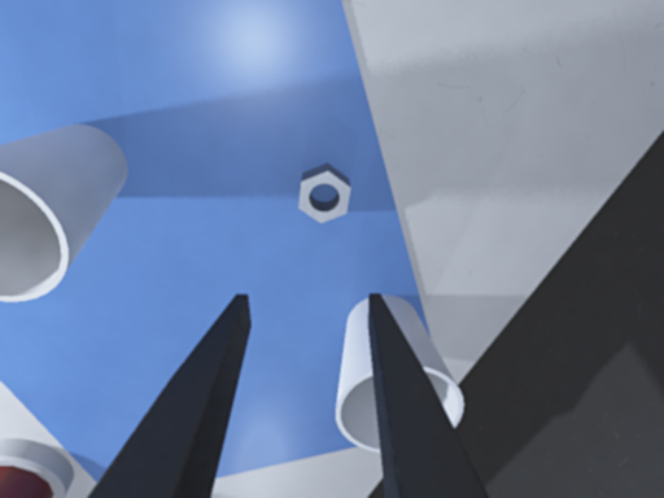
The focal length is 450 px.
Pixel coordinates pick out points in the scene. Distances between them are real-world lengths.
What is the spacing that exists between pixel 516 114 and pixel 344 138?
0.11 metres

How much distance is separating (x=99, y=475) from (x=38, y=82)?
38.2 centimetres

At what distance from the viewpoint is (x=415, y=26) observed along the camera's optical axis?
262 millimetres

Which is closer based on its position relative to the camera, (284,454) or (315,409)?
(315,409)

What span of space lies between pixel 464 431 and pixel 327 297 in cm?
41.8

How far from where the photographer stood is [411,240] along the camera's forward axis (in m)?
0.33

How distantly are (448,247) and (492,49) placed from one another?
136 millimetres

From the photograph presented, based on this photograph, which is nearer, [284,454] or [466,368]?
[466,368]

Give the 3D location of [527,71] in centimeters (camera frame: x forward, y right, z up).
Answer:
(27.6, 12.0, 10.9)

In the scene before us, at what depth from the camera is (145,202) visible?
1.019ft

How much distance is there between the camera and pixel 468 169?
306 mm

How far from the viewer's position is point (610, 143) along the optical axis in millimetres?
300

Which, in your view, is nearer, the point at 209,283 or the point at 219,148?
the point at 219,148

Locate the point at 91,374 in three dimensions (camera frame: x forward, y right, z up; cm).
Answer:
(38.7, -20.7, -10.8)

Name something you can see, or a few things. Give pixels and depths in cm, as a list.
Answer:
- nut (327, 206): 30.6 cm
- cup (358, 367): 28.4 cm

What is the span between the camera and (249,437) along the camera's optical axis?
433 mm

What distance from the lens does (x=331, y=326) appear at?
0.37 meters

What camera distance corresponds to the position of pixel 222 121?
0.28 metres
